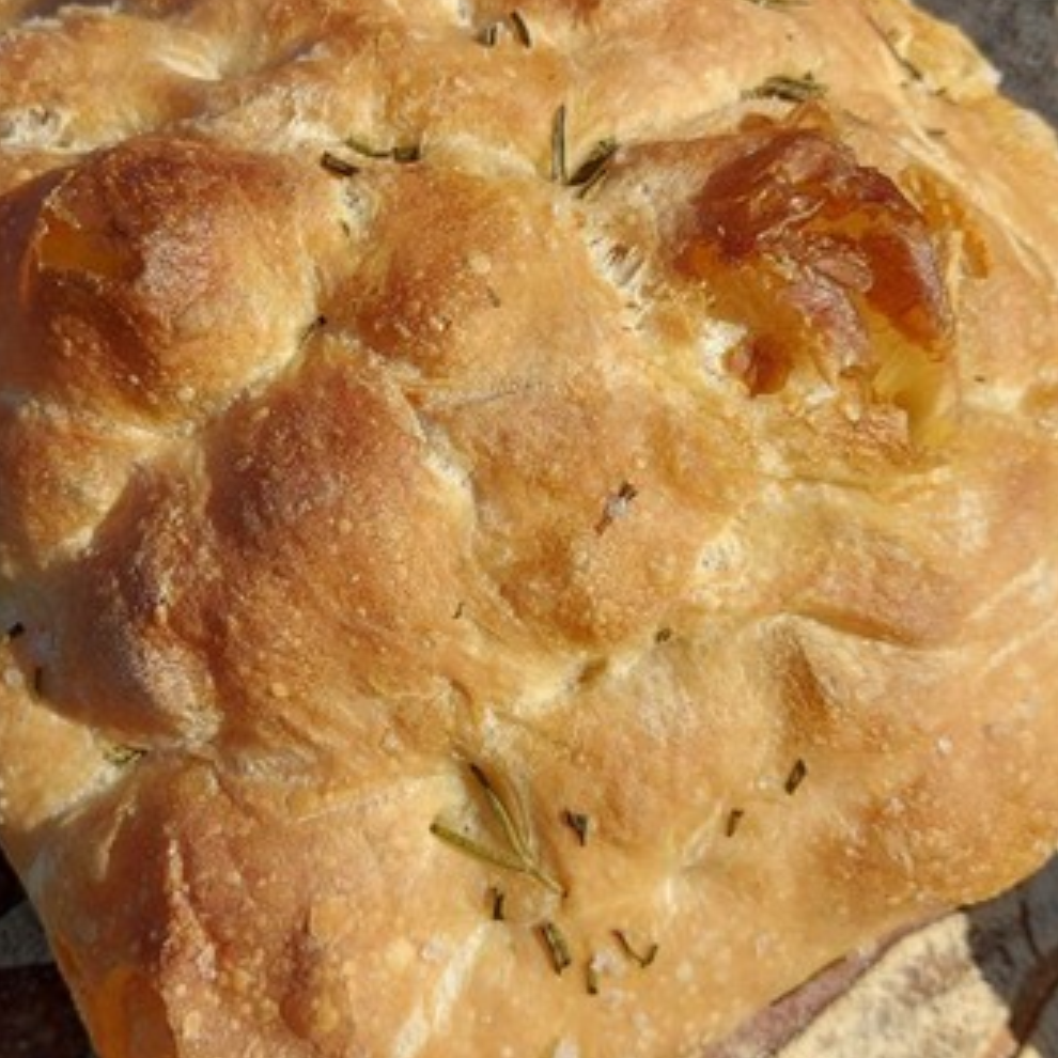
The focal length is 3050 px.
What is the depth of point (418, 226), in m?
0.480
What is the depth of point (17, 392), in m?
0.498
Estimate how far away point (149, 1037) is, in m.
0.477
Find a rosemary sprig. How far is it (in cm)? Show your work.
Pixel: (508, 831)
Opposite edges: (466, 764), (556, 896)
Size in the image = sqrt((556 - 466)^2 + (896 - 764)^2) = 160 px
Actual size: about 2.5 cm
Depth = focal length * actual size / size in the image = 3050 * 2.5 / 160 = 47.7 cm
